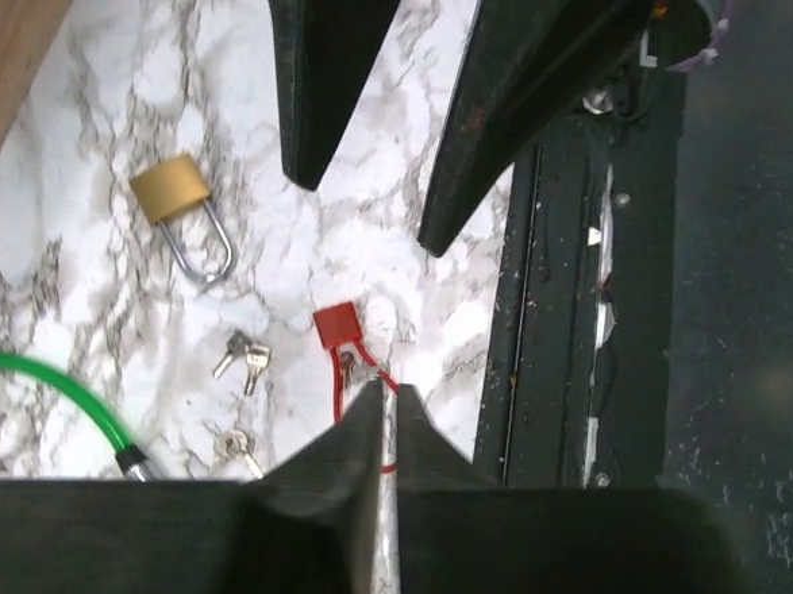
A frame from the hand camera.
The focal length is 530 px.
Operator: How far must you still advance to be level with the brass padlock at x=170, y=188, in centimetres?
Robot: In the gripper's forward direction, the gap from the tips to the brass padlock at x=170, y=188 measures 29.4 cm.
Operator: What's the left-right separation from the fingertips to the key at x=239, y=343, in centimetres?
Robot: For the fingers to line up with the key at x=239, y=343, the hand should shift 13.6 cm left.
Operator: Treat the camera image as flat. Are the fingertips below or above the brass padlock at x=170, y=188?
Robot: In the camera image, the fingertips are below the brass padlock at x=170, y=188.
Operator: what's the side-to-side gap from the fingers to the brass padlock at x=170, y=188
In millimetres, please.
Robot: The TCP must translate sideways to align with the brass padlock at x=170, y=188, by 197 mm left.
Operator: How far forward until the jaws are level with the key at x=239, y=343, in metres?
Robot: The along-axis distance from the fingertips to the key at x=239, y=343 works out to 0.189 m.
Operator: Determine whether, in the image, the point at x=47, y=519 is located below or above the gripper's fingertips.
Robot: The point at x=47, y=519 appears below the gripper's fingertips in the image.
